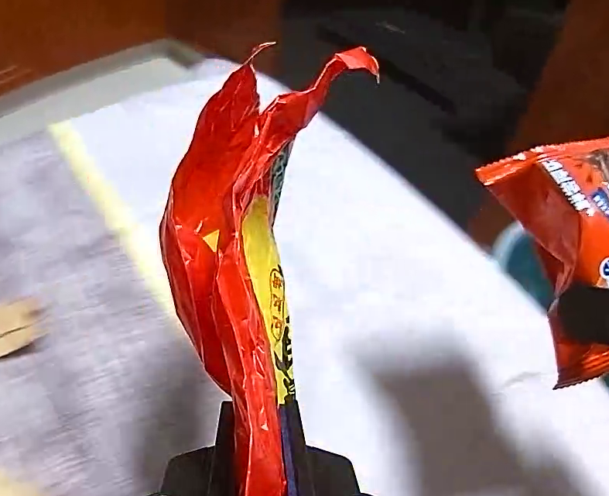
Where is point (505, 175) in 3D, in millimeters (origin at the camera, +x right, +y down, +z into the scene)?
(78, -29, 172)

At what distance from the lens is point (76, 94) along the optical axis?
1.260m

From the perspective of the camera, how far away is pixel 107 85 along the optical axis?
4.276 ft

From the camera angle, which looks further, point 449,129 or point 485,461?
point 449,129

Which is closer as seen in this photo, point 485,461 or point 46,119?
point 485,461

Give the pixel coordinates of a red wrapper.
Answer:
[238,277]

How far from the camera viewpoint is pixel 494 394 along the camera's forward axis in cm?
26.0

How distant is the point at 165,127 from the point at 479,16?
1.834ft

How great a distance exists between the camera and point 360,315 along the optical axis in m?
0.284

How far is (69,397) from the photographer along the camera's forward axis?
0.222 meters

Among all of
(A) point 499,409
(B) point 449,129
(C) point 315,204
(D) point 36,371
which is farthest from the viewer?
(B) point 449,129

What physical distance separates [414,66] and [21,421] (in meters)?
0.822

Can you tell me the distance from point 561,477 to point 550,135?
1.928 ft

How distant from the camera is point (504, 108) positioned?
0.715 m

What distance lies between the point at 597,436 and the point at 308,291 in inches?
8.48

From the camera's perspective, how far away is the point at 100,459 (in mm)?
203

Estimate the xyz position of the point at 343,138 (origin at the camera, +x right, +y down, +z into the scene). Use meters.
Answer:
(0.035, -0.096, 0.408)

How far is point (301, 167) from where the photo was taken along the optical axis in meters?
0.371

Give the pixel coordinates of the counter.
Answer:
(393, 230)
